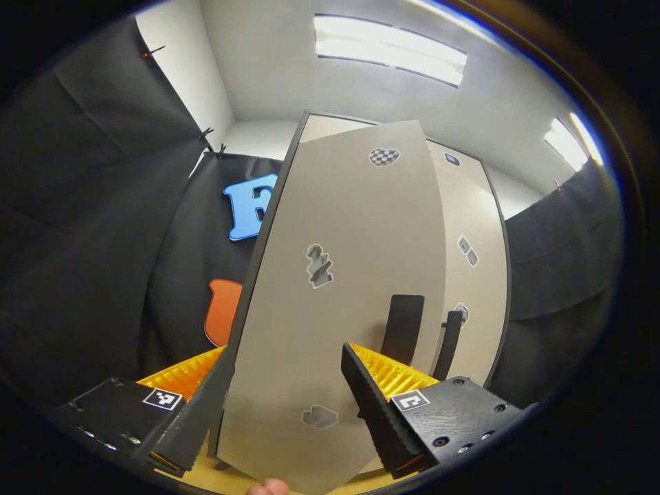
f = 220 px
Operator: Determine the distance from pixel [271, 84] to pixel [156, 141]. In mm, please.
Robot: Estimated: 1328 mm.
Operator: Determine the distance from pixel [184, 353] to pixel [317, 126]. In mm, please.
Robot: Estimated: 956 mm.
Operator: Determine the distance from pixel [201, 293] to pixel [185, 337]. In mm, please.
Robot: Estimated: 211 mm.
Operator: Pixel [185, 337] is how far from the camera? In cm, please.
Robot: 62.9 cm or so.
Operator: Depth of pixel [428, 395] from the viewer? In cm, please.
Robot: About 6.7 cm from the camera.
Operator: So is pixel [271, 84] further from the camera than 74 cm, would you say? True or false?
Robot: True
